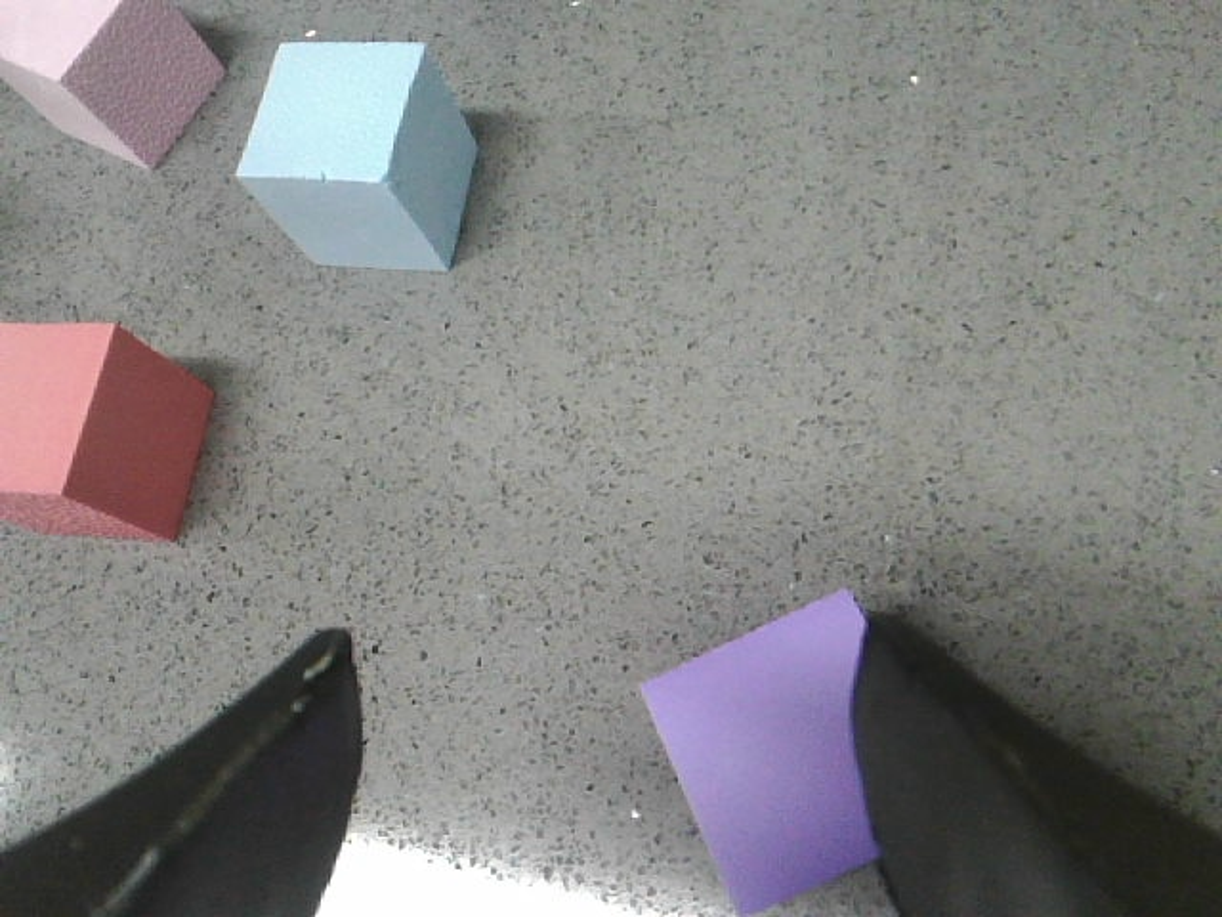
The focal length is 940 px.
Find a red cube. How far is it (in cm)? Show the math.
Location: (104, 419)
Edges: (106, 325), (106, 535)
Apparent span = 535 - 325 = 210 px
Real span ≈ 7.8 cm
Distance from the camera = focal length * real span / apparent span = 940 * 7.8 / 210 = 34.9 cm
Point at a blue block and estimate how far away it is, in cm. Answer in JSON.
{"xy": [358, 161], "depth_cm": 32.4}
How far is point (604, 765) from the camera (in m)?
0.301
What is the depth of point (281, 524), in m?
0.352
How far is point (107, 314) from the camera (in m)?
0.403
